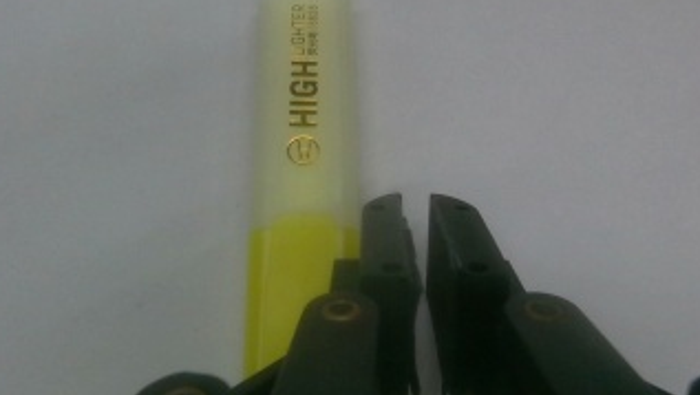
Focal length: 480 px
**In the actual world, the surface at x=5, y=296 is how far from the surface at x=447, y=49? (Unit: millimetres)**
approximately 132 mm

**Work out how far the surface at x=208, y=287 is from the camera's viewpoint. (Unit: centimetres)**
approximately 11.3 cm

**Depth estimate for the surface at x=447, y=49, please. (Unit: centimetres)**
approximately 14.6 cm

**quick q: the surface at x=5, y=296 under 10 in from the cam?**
yes

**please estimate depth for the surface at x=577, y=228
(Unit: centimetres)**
approximately 12.4 cm

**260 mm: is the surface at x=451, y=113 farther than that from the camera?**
no

